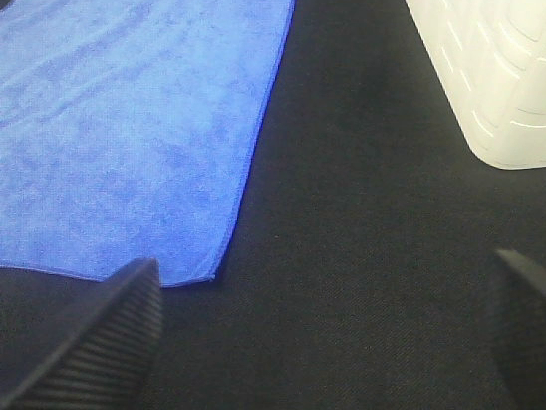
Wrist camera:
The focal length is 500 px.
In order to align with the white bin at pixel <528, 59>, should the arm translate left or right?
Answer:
right
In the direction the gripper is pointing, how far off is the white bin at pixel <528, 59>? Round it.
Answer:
~0.24 metres
